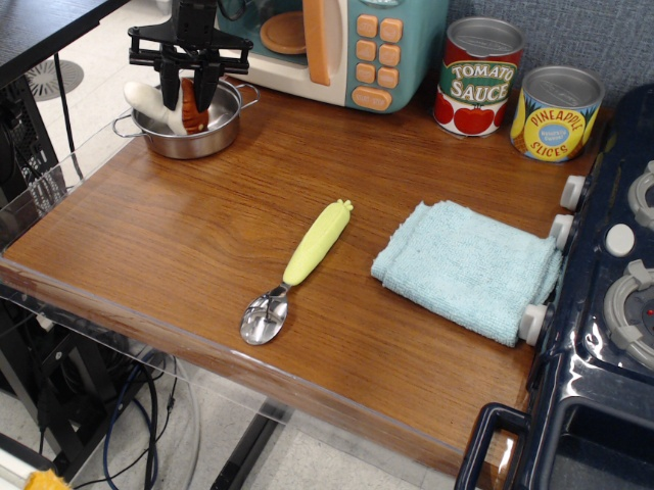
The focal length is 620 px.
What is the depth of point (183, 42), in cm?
50.9
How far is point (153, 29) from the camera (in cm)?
51.4
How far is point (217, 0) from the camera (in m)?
0.49
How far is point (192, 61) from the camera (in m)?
0.53
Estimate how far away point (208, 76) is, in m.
0.54
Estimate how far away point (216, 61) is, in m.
0.53
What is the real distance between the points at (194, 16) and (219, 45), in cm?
3.4
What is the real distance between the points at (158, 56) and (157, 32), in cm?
2.0
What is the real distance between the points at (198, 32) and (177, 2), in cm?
2.8
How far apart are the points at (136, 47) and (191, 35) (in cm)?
4.7
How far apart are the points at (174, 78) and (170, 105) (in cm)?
2.9
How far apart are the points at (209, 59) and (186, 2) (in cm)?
5.6
